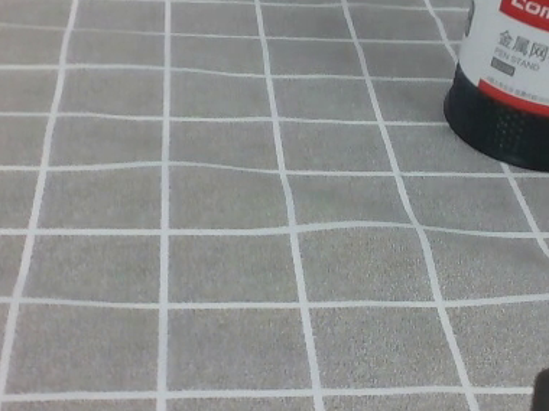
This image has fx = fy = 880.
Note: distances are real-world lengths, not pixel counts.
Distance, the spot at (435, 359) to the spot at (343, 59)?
0.201 meters
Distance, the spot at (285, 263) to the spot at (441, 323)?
0.060 meters
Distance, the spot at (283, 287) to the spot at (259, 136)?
0.099 meters
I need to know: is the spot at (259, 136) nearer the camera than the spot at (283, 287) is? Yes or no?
no
